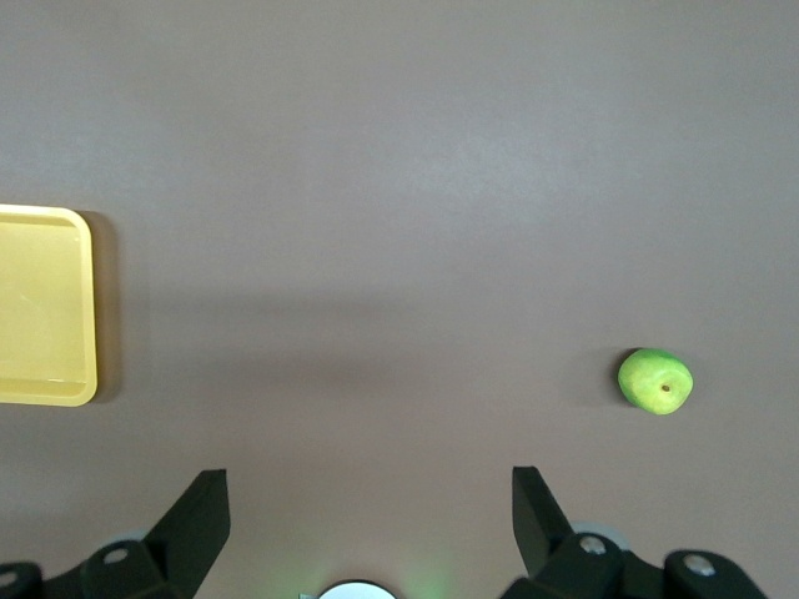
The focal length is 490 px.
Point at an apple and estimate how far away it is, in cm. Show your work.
Position in the image: (657, 381)
Edges: (640, 408), (668, 352)
Size in the image = sqrt((668 - 640)^2 + (408 - 352)^2) = 63 px
Actual size: about 7.8 cm
Distance = focal length * actual size / size in the image = 490 * 7.8 / 63 = 60.7 cm
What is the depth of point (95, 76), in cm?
60.5
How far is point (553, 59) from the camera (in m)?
0.591
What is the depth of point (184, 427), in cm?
67.7
